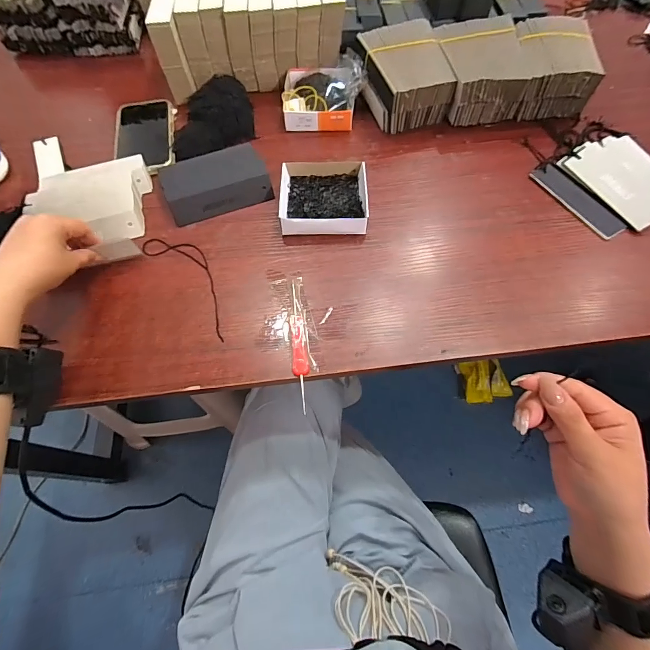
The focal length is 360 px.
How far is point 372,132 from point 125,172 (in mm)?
342

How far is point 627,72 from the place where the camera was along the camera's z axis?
57.8 cm

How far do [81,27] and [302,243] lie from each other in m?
0.57

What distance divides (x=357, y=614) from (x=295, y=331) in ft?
0.96

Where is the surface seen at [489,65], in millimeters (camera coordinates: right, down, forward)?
(217, -341, 471)

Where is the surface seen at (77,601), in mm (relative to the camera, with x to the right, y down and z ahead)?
(-598, 671, 869)

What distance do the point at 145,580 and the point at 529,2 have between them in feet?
4.66

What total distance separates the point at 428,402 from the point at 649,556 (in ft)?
2.74

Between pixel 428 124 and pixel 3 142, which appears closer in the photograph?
pixel 428 124

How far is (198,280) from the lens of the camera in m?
0.41

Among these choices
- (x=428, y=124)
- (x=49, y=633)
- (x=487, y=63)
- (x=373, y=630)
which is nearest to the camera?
(x=373, y=630)

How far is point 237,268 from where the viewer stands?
417 millimetres

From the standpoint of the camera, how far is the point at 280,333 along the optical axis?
0.37 m

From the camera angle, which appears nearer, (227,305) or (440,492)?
(227,305)

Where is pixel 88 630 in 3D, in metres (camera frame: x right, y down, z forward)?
(-0.555, 0.717, 0.843)

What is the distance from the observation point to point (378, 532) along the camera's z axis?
425mm

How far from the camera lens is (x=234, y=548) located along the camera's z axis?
41.8cm

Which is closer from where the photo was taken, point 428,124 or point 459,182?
point 459,182

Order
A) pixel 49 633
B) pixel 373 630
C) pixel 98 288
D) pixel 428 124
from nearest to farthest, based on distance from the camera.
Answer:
1. pixel 373 630
2. pixel 98 288
3. pixel 428 124
4. pixel 49 633

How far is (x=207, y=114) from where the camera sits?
1.632ft

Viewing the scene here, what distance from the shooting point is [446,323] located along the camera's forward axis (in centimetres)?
37.9

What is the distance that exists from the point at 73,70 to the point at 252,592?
0.88 meters

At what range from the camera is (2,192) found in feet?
1.64
